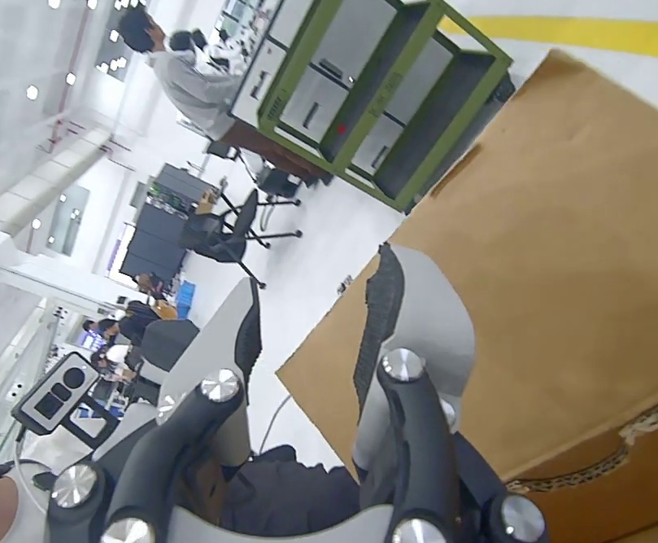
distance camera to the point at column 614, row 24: 4 feet
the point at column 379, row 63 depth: 5 feet
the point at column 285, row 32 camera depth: 5 feet
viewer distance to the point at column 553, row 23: 4 feet
